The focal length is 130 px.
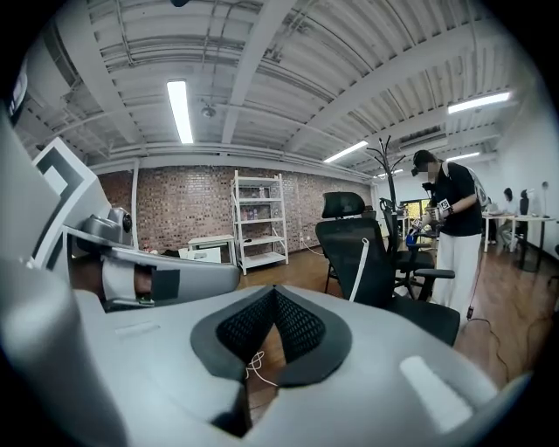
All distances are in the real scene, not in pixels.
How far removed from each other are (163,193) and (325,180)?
4.383 meters

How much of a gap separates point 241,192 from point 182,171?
1.355m

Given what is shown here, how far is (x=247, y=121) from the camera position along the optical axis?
2155mm

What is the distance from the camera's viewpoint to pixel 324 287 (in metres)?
1.653

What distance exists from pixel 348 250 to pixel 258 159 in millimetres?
3041

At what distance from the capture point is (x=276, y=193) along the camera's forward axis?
10.678 feet

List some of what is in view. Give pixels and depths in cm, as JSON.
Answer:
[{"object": "broom handle", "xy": [360, 270], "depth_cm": 52.3}]

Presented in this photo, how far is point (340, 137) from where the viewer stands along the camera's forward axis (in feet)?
9.221

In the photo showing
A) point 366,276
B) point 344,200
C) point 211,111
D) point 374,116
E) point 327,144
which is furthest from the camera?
point 327,144

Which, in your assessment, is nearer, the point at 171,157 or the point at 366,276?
the point at 366,276

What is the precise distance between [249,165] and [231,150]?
0.585m

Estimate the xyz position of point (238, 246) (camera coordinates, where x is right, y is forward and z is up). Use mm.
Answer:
(-847, 2733, -565)

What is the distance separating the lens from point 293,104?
179.8 centimetres

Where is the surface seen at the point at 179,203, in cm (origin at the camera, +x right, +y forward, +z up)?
(-198.4, 230.3, 33.4)

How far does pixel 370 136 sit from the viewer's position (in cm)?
256.5

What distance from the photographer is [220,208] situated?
8.847 ft

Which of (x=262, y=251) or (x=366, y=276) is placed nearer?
(x=366, y=276)

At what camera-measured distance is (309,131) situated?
2290 mm
